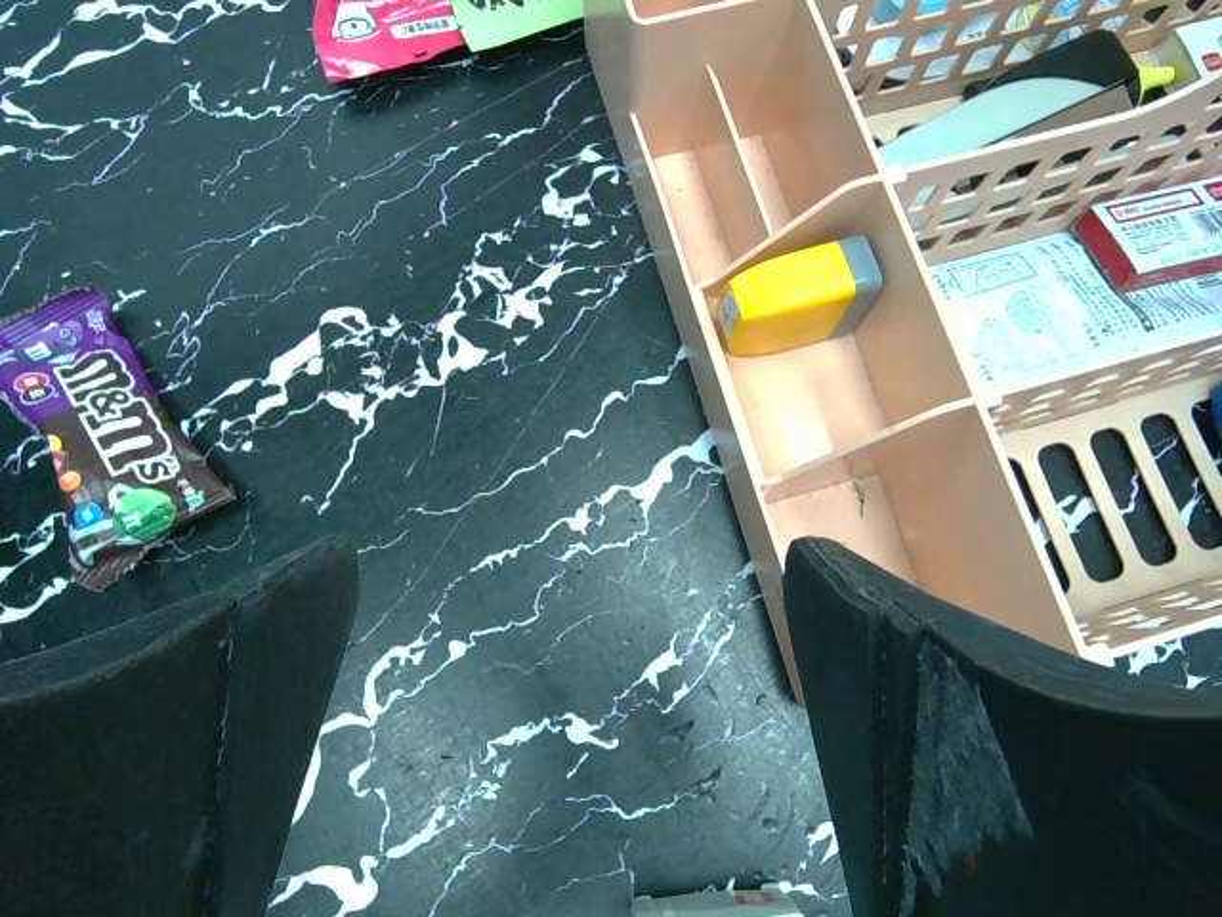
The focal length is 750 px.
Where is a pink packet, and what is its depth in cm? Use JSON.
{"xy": [363, 37], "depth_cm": 34.5}
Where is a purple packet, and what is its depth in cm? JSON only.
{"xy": [134, 476], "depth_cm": 28.0}
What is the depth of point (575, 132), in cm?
35.0
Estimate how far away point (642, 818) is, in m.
0.277
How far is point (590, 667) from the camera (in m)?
0.290
